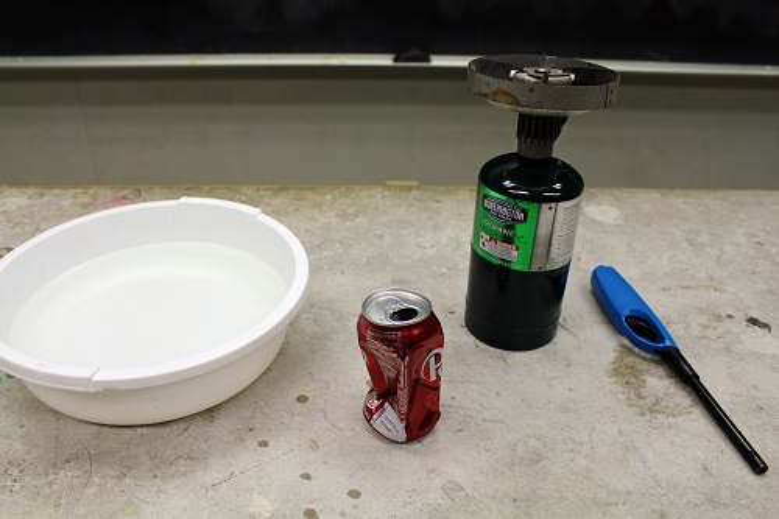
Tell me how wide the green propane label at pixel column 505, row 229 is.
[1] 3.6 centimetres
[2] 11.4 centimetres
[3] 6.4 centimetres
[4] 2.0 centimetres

3

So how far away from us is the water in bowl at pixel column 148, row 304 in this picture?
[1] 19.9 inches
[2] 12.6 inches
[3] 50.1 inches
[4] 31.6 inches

4

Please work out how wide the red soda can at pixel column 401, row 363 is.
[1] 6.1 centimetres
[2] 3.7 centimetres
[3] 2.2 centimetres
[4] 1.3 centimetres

1

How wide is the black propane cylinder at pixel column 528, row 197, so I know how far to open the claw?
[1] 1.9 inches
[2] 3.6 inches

2

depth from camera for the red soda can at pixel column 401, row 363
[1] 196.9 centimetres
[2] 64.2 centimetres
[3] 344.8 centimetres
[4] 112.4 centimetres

2

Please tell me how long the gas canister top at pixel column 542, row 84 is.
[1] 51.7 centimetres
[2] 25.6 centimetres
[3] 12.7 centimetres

3

